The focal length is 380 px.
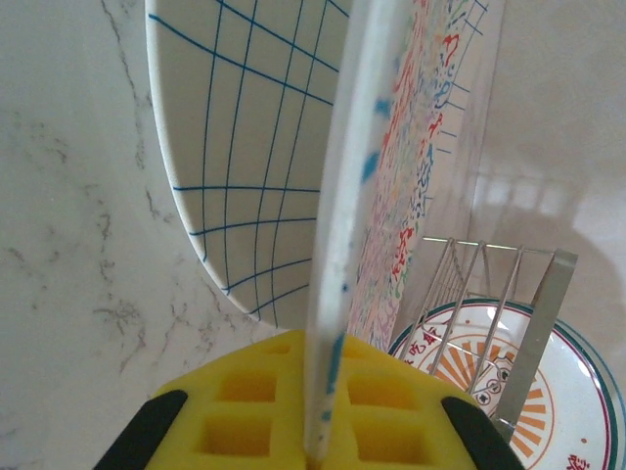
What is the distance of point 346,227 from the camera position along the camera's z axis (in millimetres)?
49

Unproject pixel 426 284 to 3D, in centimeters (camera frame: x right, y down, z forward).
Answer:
(11.4, 5.1, 37.8)

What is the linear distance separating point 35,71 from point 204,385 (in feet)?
0.23

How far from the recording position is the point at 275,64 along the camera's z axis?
0.11 m

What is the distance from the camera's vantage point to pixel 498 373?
31.0 cm

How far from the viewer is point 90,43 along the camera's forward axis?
81 mm

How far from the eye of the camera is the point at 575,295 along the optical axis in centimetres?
48.5

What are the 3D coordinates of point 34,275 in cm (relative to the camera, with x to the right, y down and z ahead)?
(-6.3, 1.0, 8.7)

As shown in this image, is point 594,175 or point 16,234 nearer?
point 16,234

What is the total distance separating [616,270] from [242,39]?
50.0 centimetres

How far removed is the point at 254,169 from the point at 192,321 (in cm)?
5.9

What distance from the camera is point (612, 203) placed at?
0.38m

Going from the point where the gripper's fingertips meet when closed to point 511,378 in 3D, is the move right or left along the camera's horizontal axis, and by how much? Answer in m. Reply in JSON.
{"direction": "right", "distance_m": 0.131}

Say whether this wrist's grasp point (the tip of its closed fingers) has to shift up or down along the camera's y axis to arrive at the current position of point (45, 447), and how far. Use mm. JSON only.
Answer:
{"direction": "down", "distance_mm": 28}

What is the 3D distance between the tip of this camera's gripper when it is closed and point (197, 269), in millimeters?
54

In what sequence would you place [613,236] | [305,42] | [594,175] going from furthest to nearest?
[613,236] → [594,175] → [305,42]

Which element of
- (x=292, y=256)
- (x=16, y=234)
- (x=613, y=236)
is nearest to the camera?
(x=16, y=234)

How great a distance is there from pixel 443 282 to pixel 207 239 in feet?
0.91

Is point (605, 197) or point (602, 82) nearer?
point (602, 82)

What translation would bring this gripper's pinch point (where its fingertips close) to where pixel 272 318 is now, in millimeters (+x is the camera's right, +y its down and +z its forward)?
(-16, 4, 56)

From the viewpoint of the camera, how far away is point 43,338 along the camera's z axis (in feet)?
0.30

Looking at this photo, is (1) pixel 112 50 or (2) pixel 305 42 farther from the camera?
(2) pixel 305 42

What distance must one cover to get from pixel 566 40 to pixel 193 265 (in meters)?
0.36

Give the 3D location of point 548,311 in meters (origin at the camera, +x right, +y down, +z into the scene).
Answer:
(0.159, 0.053, 0.255)

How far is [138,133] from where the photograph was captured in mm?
97

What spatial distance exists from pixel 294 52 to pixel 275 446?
107mm

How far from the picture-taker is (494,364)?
312mm
